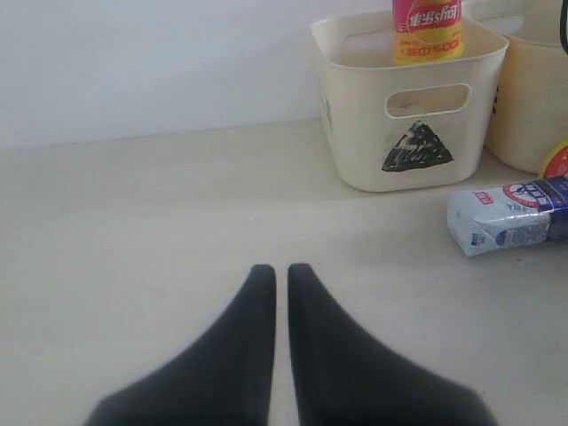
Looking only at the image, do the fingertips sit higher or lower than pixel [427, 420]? The fingertips are higher in the image.
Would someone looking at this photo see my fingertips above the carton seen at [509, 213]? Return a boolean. False.
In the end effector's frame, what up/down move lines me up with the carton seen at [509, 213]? It's 0.067m down.
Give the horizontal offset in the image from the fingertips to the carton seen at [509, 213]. Close to 0.180m right.
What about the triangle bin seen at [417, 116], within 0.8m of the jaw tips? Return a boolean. True
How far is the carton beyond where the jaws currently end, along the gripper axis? The carton is 0.224m ahead.
